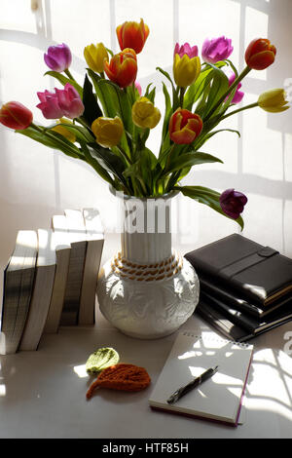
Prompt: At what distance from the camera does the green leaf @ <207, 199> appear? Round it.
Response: 156 cm

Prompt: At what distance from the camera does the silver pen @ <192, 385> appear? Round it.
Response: 148 cm

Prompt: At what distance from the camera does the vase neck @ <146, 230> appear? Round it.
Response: 158 cm

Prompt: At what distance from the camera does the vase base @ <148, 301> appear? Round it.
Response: 157 cm

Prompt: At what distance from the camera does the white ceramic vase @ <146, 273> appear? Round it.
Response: 159 cm

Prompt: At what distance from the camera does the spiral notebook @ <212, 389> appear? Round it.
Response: 149 cm

